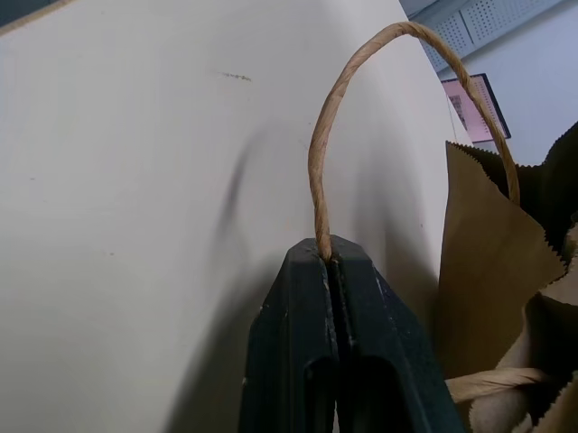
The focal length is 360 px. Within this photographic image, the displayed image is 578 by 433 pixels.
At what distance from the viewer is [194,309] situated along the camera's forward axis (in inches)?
3.29

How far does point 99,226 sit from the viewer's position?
7.4 centimetres

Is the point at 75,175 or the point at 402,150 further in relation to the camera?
the point at 402,150

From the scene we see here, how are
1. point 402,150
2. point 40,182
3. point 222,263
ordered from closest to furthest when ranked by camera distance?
1. point 40,182
2. point 222,263
3. point 402,150

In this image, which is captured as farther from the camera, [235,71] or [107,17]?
[235,71]

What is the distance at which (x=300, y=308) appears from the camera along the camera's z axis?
0.213ft

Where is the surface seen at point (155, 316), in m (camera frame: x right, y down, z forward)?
(-0.028, 0.022, 0.076)

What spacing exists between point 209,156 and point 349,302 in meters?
0.06

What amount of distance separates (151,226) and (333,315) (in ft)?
0.15

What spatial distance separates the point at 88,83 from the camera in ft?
0.27

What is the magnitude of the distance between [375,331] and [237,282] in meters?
0.04

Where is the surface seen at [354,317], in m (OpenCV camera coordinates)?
(0.012, 0.018, 0.063)

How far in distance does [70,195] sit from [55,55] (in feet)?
0.10

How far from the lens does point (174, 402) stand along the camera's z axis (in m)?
0.07

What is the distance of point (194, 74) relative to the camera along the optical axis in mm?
109

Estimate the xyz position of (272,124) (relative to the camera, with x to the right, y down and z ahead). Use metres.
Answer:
(-0.004, -0.033, 0.131)

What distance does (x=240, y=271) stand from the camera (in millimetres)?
98

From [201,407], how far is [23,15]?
0.09 metres

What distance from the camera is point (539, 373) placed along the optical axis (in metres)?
0.08

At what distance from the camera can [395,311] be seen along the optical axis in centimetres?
6.7

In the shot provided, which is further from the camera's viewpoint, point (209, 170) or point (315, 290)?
point (209, 170)

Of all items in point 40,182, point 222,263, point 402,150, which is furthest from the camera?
point 402,150
